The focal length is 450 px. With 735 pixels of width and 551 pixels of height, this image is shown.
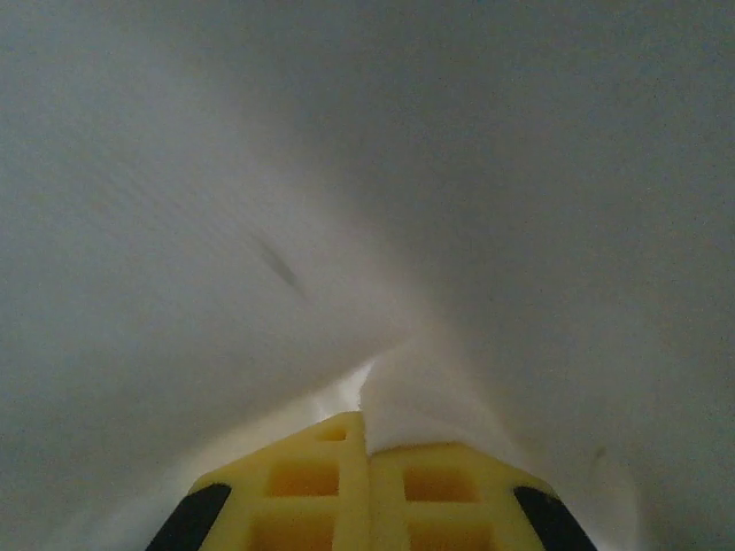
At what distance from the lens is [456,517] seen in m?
0.059

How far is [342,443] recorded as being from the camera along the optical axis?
0.253 ft

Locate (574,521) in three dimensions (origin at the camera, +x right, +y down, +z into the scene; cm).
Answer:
(2.7, 3.1, 5.7)

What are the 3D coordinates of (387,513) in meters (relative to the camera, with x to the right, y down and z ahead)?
(0.003, 0.031, 0.058)

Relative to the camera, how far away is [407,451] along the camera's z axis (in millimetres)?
74

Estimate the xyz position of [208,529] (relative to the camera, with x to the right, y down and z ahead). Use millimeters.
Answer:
(-19, 31, 55)

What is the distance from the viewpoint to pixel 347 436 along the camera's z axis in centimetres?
8.0

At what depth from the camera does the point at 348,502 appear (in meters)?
0.060

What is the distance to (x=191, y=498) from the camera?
6.1cm

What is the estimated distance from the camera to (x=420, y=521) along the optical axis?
0.058m

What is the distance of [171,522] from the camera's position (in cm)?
5.6

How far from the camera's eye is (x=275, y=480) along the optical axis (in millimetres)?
69
